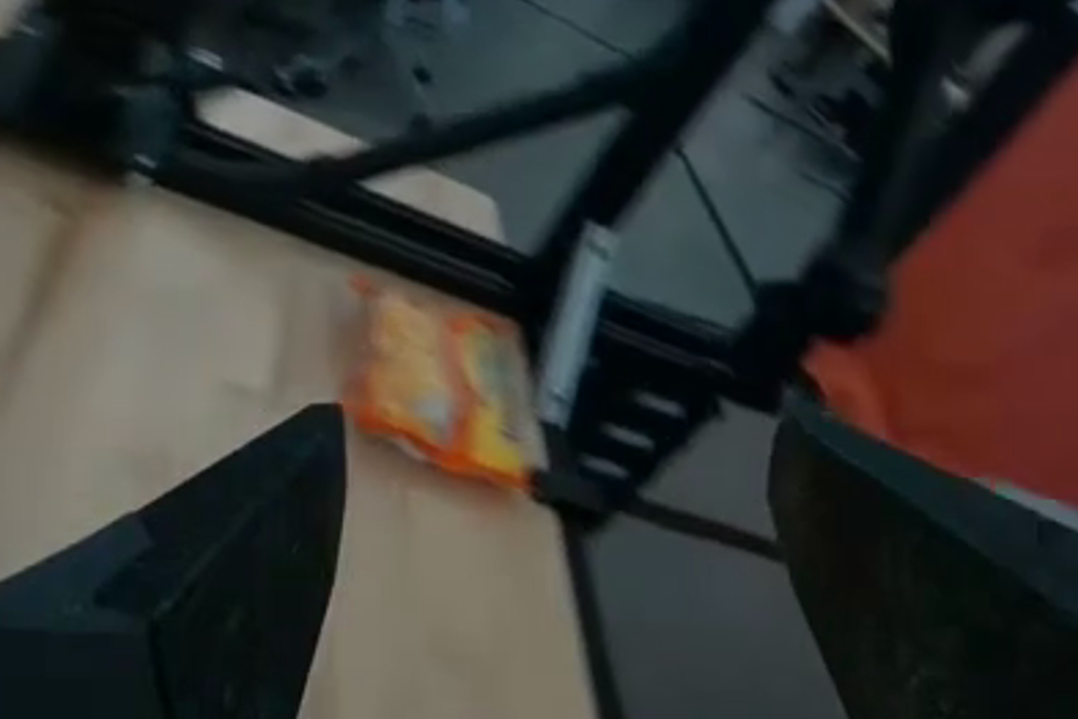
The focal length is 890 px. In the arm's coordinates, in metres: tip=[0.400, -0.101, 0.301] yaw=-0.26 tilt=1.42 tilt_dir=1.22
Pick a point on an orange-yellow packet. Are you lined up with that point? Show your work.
Orange-yellow packet: at (434, 396)
Where the gripper would land, going straight down: below the image
Gap right in the image ~ 0.087 m
Gap up in the image ~ 0.365 m
Image right, in the arm's axes = (cos(yaw), sin(yaw)) = (cos(-0.26), sin(-0.26)) = (0.966, -0.257)
Image up, in the arm's axes = (-sin(yaw), cos(yaw)) = (0.257, 0.966)
Move = gap right * image right + gap up * image up = 0.087 * (0.966, -0.257) + 0.365 * (0.257, 0.966) = (0.178, 0.330) m
Goal = tip + move = (0.400, -0.101) + (0.178, 0.330) = (0.578, 0.229) m
Length of the move = sqrt(0.178**2 + 0.330**2) = 0.375 m
Lined up (within 0.02 m)? 0.375 >= 0.02, so no
